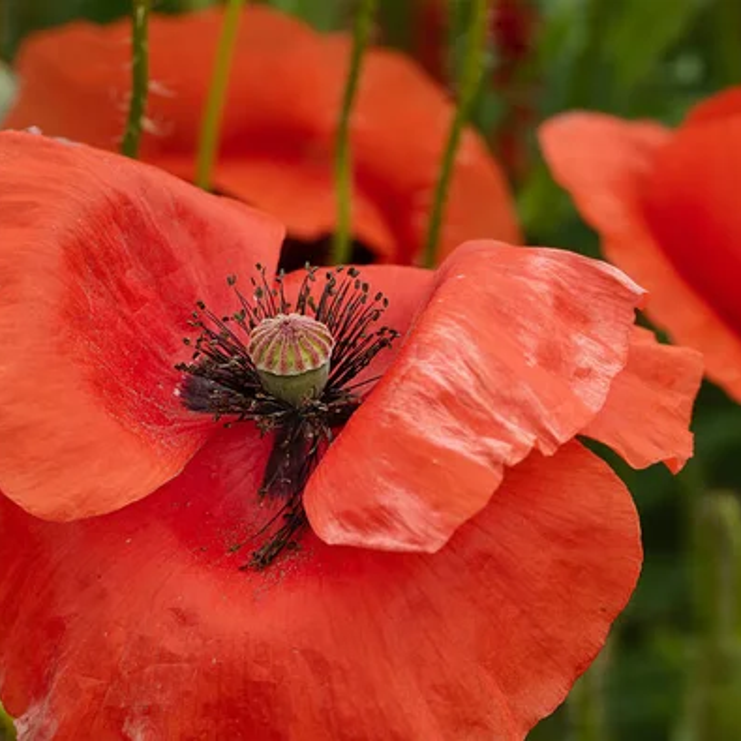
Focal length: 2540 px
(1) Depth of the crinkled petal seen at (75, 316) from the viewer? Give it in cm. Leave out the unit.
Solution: 24.3
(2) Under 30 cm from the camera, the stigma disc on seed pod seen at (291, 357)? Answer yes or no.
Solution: yes
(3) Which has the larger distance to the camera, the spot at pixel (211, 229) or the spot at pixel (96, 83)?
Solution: spot at pixel (96, 83)
